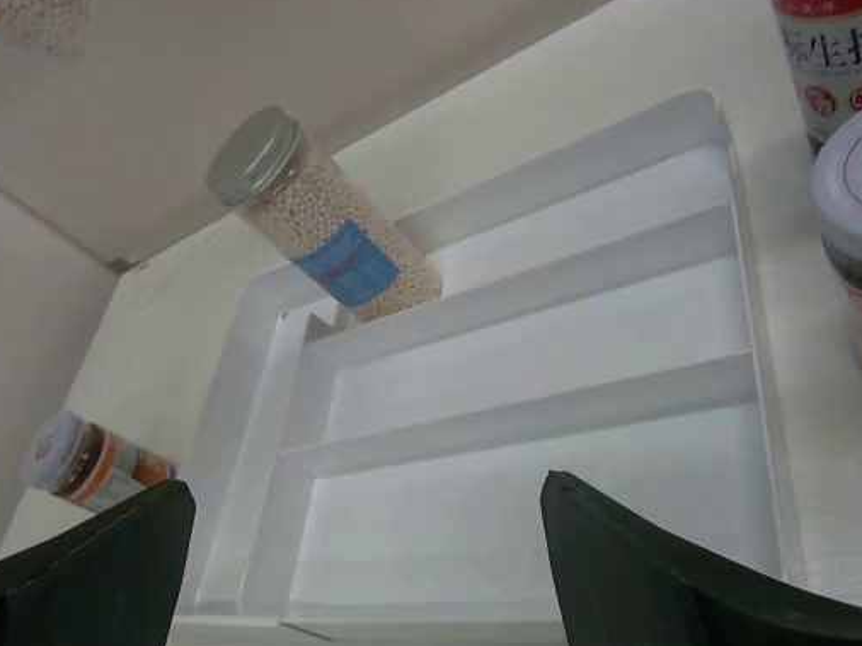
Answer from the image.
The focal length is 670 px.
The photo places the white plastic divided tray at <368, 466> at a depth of 40 cm.
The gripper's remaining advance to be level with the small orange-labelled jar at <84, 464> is 20 cm.
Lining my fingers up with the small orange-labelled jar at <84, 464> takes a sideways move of 21 cm left.
